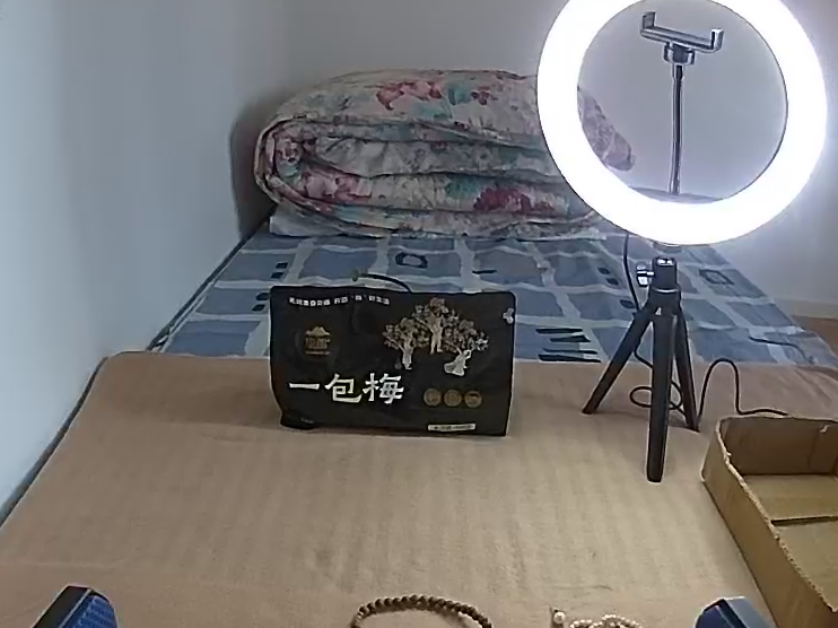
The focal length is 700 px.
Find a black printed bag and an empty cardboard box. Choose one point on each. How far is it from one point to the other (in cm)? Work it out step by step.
Black printed bag: at (392, 377), depth: about 67.4 cm
Empty cardboard box: at (836, 535), depth: about 52.4 cm
Gap across the image: about 42.1 cm
Depth gap = 67.4 - 52.4 = 15.0 cm
Distance = sqrt(gap across the image^2 + depth gap^2) = sqrt(42.1^2 + 15.0^2) = 44.7 cm
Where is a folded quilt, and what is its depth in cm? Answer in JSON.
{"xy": [418, 157], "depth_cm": 129.8}
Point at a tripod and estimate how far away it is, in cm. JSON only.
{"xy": [678, 140], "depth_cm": 54.5}
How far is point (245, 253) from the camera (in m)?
1.28
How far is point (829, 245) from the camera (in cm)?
180.5
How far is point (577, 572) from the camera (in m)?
0.51
